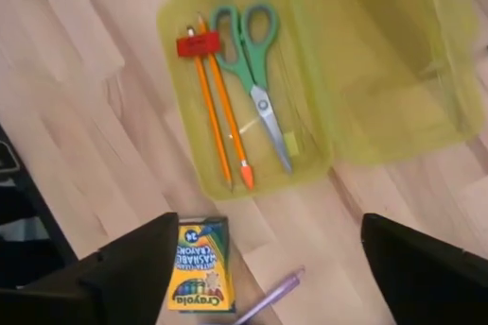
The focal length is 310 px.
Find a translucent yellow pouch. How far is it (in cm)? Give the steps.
Location: (322, 94)
Edges: (178, 101), (475, 80)
Size in pixels = √((475 - 178)² + (101 - 80)²) = 298 px
True size ≈ 31.1 cm
Distance = focal length · true size / size in pixels = 310 · 31.1 / 298 = 32.4 cm
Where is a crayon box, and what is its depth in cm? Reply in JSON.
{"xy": [200, 277], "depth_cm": 34.6}
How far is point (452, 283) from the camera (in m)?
0.066
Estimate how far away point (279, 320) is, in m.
0.358
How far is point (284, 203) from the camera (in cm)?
34.6
